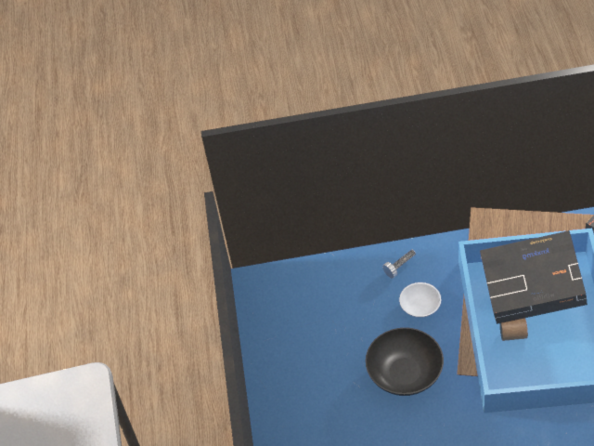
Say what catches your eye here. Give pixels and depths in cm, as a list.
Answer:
- cylinder (514,330): 260.5 cm
- bowl (419,299): 273.0 cm

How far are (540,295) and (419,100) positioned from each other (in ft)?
2.020

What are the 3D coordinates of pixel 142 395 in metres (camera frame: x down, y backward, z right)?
(0.486, -3.404, -0.436)

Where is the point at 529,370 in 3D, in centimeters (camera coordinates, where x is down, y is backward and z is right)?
(31.5, -258.6, 49.8)

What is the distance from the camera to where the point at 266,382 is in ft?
8.655

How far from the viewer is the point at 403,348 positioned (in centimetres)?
264.6

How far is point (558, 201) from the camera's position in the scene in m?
3.293

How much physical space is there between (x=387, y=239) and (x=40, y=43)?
173.3cm

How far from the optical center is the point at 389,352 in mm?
2642

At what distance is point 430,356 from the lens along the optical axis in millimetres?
2619

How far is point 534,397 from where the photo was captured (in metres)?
2.495

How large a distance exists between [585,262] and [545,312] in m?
0.221

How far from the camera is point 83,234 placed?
379.5 centimetres

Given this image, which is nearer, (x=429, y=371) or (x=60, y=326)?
(x=429, y=371)

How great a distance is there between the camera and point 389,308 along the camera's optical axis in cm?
272.7

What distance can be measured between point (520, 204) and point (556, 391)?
89.6 centimetres

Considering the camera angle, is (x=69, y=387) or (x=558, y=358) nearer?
(x=558, y=358)

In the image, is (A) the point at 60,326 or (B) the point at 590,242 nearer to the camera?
(B) the point at 590,242
